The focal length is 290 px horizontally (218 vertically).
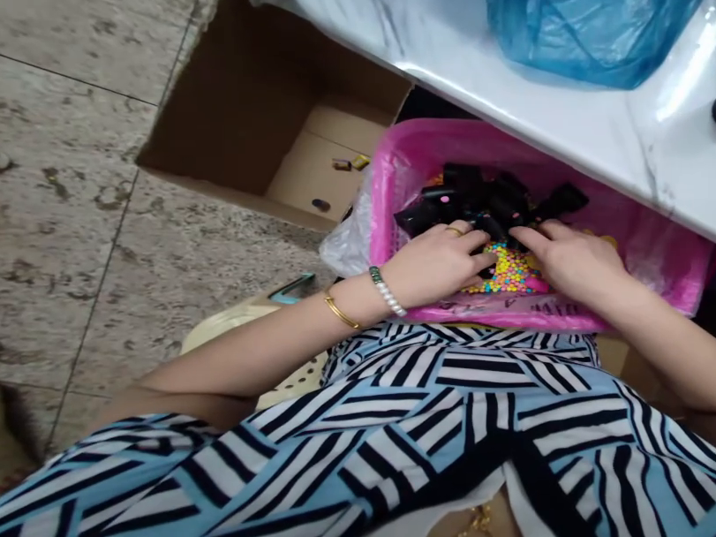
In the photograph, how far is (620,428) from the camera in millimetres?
128

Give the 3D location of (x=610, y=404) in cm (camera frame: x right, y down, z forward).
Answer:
(15.7, 12.2, 13.8)

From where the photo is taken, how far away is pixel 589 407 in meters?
0.140

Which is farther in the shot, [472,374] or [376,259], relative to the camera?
[376,259]

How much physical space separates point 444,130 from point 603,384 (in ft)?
1.064

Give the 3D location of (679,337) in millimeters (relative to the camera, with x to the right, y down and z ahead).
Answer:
(275, 84, 165)

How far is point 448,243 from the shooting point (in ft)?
0.883

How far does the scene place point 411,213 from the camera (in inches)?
11.60

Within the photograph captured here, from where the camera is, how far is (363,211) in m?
0.311

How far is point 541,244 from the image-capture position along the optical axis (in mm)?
235

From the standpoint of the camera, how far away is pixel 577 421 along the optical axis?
135mm

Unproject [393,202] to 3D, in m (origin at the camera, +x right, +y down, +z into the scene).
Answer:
(0.034, -0.090, 0.308)

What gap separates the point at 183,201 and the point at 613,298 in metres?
1.123

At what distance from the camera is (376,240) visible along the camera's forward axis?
310 mm

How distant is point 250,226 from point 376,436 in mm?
950

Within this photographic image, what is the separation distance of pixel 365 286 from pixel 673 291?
0.331 metres

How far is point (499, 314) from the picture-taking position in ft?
0.871

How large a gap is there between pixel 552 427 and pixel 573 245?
7.39 inches

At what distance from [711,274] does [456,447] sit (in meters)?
0.817

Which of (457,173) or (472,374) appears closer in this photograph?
(472,374)
